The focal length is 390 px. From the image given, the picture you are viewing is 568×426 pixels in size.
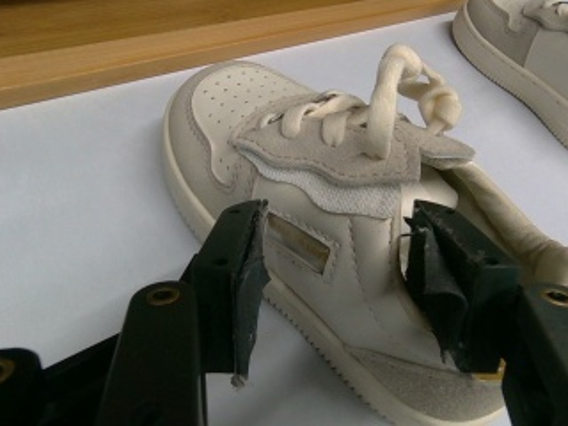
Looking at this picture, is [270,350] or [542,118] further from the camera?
[542,118]

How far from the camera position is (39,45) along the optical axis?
183 mm

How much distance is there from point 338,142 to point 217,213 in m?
0.04

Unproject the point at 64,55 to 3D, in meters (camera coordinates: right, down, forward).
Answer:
(-0.098, -0.070, 0.176)

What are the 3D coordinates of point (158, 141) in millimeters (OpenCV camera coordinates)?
(-55, -32, 172)

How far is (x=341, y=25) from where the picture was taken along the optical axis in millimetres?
252

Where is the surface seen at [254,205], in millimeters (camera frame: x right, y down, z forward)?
(-7, -2, 98)

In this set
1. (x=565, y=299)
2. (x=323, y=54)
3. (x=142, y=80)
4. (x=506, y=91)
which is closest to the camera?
(x=565, y=299)

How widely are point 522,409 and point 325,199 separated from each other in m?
0.06

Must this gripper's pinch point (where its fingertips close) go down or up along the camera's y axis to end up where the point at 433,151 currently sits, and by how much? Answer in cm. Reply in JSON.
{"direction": "up", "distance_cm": 2.4}

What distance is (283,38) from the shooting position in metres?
0.23

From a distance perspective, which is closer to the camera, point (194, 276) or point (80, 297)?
point (194, 276)

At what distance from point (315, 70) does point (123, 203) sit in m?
0.14

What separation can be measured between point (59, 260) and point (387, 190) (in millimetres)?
112

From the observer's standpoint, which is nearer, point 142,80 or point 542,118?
point 142,80

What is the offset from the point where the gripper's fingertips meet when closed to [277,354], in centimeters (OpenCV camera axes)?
(-1.8, 4.2, 1.9)

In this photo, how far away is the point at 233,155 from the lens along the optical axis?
125 mm

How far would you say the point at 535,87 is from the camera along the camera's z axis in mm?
248

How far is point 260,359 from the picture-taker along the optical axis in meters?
0.13

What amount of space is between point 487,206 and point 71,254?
13.9cm

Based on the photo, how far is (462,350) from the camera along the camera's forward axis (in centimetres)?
7.5

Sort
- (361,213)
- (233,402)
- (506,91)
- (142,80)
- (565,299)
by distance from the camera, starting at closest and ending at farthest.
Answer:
(565,299)
(361,213)
(233,402)
(142,80)
(506,91)

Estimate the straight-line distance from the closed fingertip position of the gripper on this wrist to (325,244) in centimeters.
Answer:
1.8

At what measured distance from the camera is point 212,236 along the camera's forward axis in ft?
0.28

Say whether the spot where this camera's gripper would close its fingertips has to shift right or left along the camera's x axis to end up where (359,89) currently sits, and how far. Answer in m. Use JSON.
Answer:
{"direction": "right", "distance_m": 0.029}

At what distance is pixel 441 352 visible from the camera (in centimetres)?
8.2
